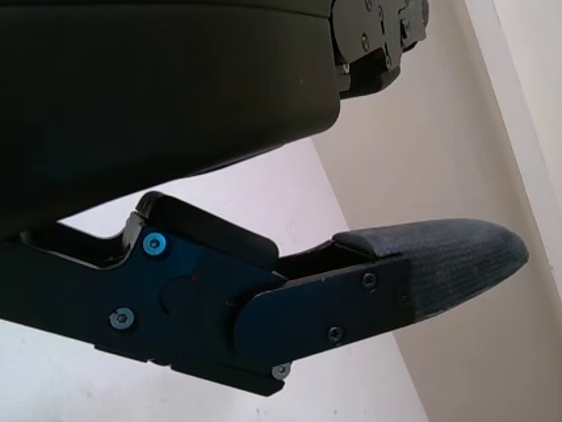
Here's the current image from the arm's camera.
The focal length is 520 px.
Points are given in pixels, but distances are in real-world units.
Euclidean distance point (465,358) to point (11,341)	487mm
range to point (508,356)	535mm
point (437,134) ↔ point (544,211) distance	123mm
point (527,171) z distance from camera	469mm
